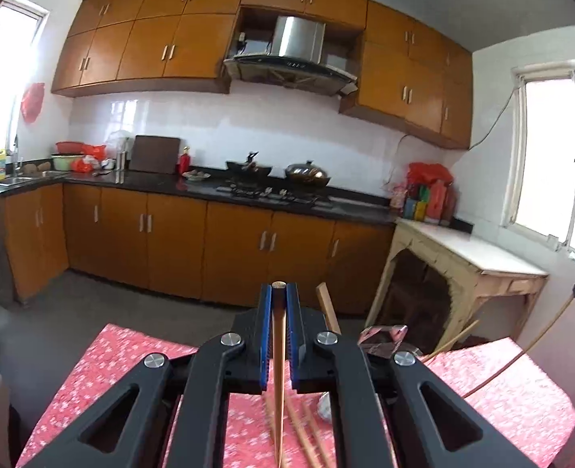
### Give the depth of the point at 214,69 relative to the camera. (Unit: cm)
Maybe 123.8cm.

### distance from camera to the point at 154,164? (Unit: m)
About 1.615m.

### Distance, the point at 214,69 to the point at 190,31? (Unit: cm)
Just about 37.4cm.

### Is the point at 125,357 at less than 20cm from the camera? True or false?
False.

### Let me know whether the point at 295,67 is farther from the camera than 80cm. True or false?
True.

